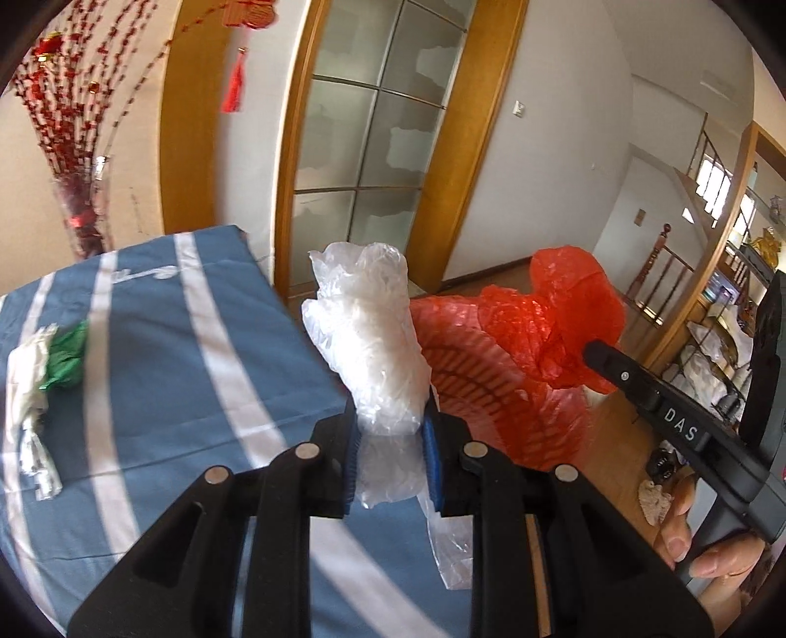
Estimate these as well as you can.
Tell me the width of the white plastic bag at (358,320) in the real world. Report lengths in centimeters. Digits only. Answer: 4
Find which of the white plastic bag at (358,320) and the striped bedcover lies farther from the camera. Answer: striped bedcover
